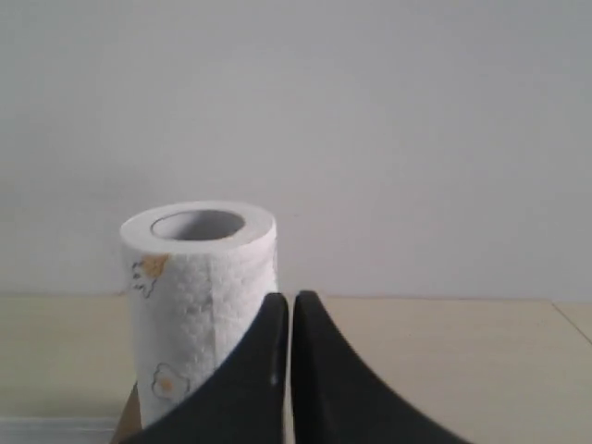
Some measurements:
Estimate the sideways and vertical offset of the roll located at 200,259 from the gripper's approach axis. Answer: left: 4.2 cm and down: 2.7 cm
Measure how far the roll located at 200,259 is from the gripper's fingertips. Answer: around 10.2 cm
